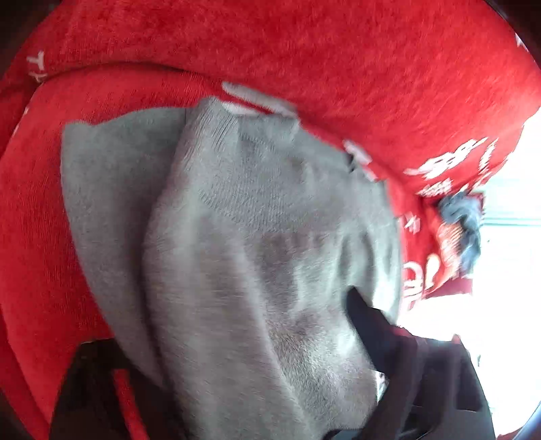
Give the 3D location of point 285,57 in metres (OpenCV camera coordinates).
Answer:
(0.009, -0.108, 0.098)

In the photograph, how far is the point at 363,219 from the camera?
0.916 ft

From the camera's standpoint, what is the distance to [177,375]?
0.094 m

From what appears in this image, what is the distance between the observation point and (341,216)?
0.243m

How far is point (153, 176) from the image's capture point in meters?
0.113

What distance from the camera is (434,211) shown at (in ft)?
2.315

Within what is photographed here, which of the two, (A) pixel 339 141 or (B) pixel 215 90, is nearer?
(B) pixel 215 90

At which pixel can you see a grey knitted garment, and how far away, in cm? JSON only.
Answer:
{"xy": [257, 257], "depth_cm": 15.4}

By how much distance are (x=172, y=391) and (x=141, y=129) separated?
173 mm

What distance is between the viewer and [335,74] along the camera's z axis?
111mm

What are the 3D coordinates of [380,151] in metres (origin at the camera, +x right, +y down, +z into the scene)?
(0.165, -0.119, 0.268)

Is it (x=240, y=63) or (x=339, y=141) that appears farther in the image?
(x=339, y=141)

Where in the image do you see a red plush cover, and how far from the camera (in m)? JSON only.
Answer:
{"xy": [304, 61], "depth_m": 0.100}

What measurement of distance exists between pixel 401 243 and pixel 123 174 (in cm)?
42.5

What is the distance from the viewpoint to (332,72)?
0.110 metres

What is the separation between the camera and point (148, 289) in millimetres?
99

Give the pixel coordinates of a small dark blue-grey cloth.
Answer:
(466, 225)

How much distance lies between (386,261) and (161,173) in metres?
0.332

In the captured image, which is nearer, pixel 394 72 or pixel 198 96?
pixel 394 72

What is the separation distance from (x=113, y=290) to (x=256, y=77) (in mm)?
165
